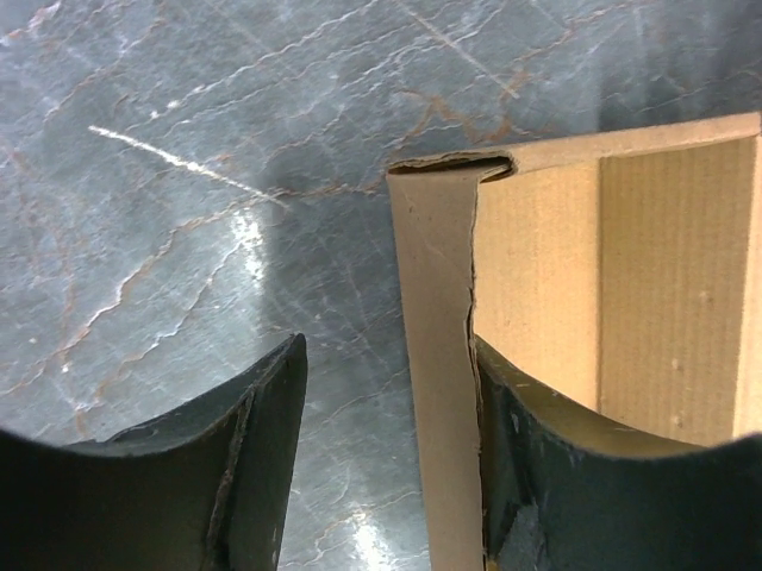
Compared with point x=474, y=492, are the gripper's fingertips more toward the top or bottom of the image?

top

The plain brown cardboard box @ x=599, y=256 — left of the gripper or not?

no

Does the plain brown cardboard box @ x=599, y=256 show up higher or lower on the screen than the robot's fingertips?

higher

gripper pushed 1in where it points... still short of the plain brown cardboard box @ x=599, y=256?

yes

